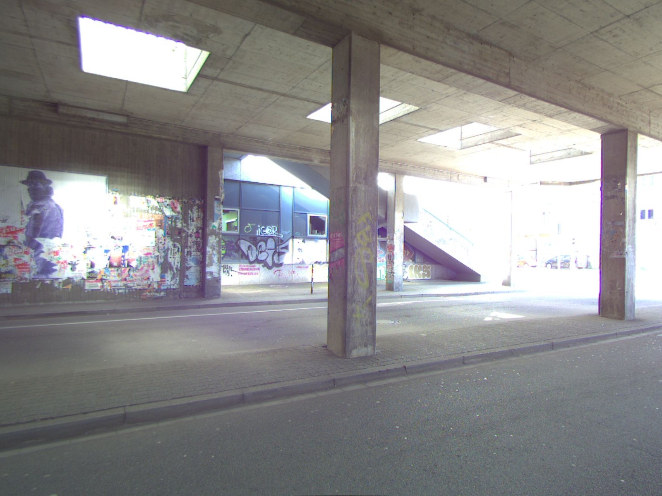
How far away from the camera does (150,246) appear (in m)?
11.9

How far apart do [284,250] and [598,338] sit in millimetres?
12673

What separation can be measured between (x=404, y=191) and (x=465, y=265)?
20.1 ft

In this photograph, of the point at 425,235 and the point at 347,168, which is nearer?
the point at 347,168

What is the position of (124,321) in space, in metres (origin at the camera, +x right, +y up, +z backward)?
(-4.18, -1.43, -8.42)

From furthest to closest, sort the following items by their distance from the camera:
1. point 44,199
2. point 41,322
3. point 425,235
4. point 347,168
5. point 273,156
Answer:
point 425,235
point 273,156
point 44,199
point 41,322
point 347,168

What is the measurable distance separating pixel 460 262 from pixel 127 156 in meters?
15.6

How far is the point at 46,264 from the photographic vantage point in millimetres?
10641

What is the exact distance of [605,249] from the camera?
8.95 m

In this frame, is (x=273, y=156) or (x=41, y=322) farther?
(x=273, y=156)

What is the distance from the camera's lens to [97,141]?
11203 millimetres

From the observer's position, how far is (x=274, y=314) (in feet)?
30.8

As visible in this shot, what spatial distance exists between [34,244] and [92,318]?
3.24 meters

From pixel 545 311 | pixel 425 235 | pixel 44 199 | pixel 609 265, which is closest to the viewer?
pixel 609 265

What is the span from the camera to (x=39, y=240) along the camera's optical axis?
1058cm

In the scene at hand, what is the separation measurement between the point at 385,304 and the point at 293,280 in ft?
23.2

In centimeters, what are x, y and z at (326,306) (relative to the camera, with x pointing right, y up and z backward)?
(-6, -76, -552)

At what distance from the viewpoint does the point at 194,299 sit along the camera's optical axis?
38.1 feet

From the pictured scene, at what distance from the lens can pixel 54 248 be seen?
10730 millimetres

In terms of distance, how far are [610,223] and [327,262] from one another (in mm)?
7133

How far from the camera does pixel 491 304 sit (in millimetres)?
11521

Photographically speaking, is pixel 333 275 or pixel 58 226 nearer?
pixel 333 275

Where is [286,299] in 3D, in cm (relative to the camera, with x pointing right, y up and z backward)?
(-137, -151, -1250)
